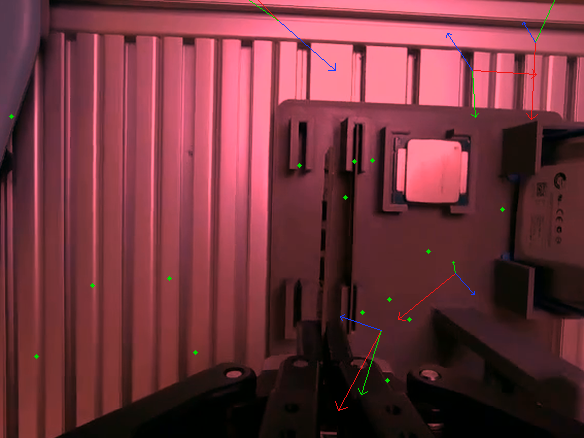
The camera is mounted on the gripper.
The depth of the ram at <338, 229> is 0.28m.
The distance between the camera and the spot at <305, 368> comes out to 0.11m.
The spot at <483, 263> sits 0.29m from the camera.
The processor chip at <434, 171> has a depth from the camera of 0.27m.
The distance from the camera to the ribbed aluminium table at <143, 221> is 0.28m.
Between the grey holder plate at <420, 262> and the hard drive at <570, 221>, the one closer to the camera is the hard drive.
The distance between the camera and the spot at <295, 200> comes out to 0.28m.
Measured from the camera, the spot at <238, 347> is 0.29m away.
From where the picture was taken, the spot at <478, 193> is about 0.29m away.
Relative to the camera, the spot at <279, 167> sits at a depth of 0.28m.
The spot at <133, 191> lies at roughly 0.28m from the camera.
